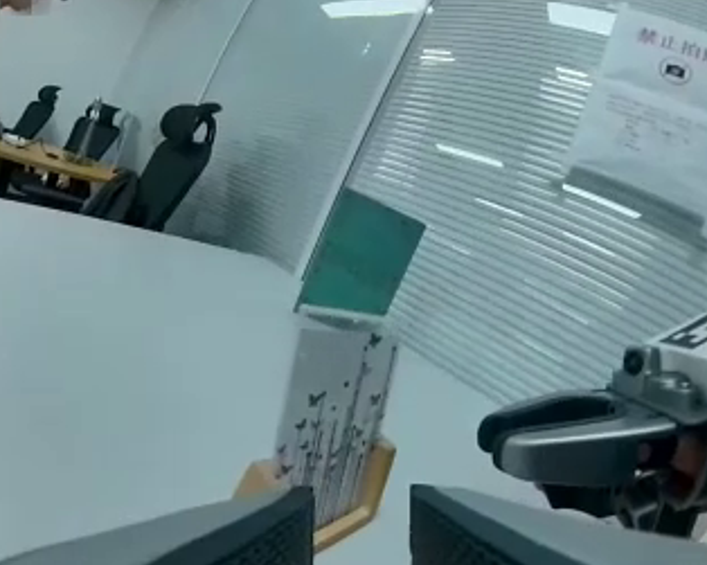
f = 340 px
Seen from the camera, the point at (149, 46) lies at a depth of 2.505 metres.
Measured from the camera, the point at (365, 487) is 0.208 metres away.
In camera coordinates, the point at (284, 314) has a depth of 0.611 metres.
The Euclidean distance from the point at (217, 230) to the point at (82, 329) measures 1.106 metres.
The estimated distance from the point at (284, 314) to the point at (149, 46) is 3.326 metres.
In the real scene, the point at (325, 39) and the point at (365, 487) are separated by 1.376 metres, point to point.
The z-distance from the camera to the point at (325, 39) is 1.118 metres.
